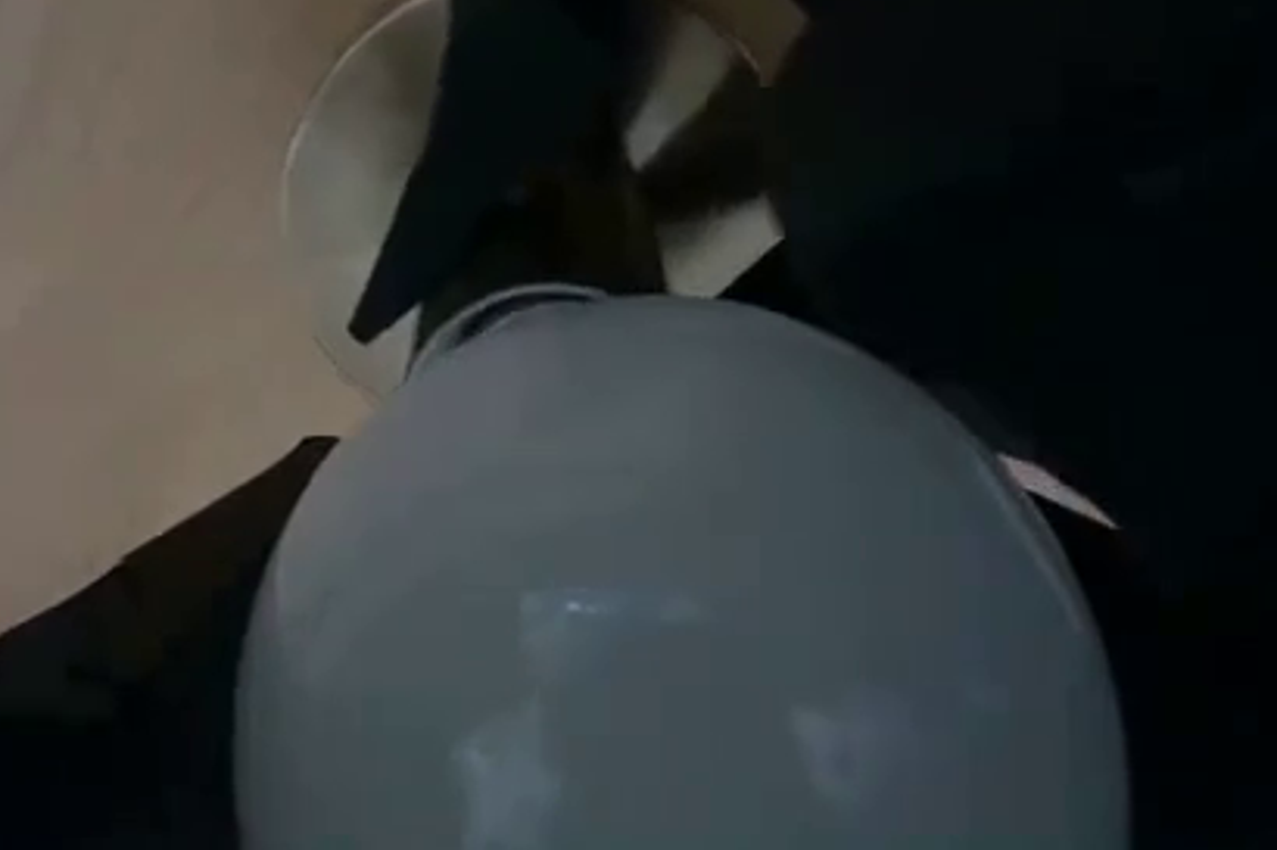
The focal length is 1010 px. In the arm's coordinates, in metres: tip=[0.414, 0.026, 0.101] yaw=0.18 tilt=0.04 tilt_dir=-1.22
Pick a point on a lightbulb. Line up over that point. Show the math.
Lightbulb: at (680, 599)
Where the gripper would land: (612, 484)
Error right in the picture ≈ 0.001 m
Error up in the picture ≈ 0.017 m, ignoring height (the point only appears below the landing spot because of the viewpoint)
Picture right, in the arm's axes = (cos(yaw), sin(yaw)) = (cos(0.18), sin(0.18)) = (0.984, 0.179)
Picture up, in the arm's axes = (-sin(yaw), cos(yaw)) = (-0.179, 0.984)
Move = error right * picture right + error up * picture up = 0.001 * (0.984, 0.179) + 0.017 * (-0.179, 0.984) = (-0.002, 0.017) m
Goal = tip + move = (0.414, 0.026) + (-0.002, 0.017) = (0.412, 0.043) m
Length of the move = sqrt((-0.002)^2 + 0.017^2) = 0.017 m
Lined up before moving (within 0.02 m)? 0.017 < 0.02, so yes
